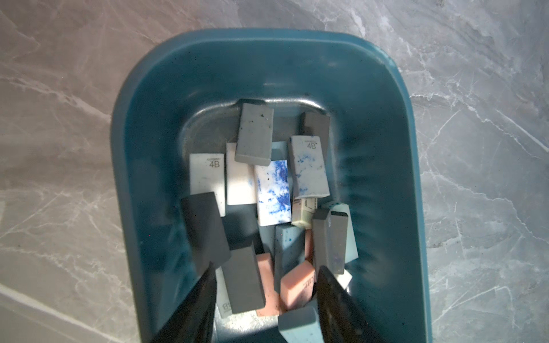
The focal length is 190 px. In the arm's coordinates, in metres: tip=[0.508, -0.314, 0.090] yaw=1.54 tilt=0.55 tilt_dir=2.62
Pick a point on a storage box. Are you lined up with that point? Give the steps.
Storage box: at (381, 177)
Going straight down, the gripper lands at: (252, 245)
Offset right in the image ~ 0.093 m
Offset up in the image ~ 0.044 m
Image right, in the arm's axes = (cos(yaw), sin(yaw)) = (cos(1.54), sin(1.54)) = (0.031, 1.000)
Image up, in the arm's axes = (-sin(yaw), cos(yaw)) = (-1.000, 0.031)
Move = offset right * image right + offset up * image up = 0.093 * (0.031, 1.000) + 0.044 * (-1.000, 0.031) = (-0.041, 0.094) m
Target = tip + move = (0.508, -0.314) + (-0.041, 0.094) = (0.467, -0.220) m
Distance to move = sqrt((-0.041)**2 + 0.094**2) = 0.103 m
Lined up (within 0.02 m)? 0.103 >= 0.02, so no
